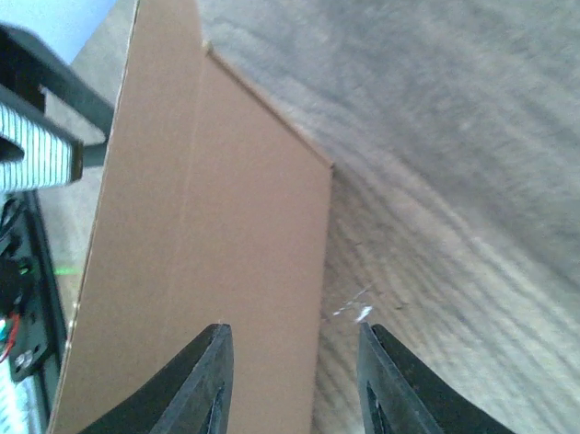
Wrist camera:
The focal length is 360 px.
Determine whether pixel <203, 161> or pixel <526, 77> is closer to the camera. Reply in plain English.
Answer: Of pixel <203, 161> and pixel <526, 77>, the shallower in depth is pixel <203, 161>.
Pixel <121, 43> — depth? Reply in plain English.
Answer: In camera coordinates, pixel <121, 43> has a depth of 43 cm.
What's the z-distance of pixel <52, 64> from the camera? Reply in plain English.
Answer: From the viewpoint of this photo, pixel <52, 64> is 15 cm away.
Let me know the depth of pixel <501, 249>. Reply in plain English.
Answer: In this image, the depth of pixel <501, 249> is roughly 18 cm.
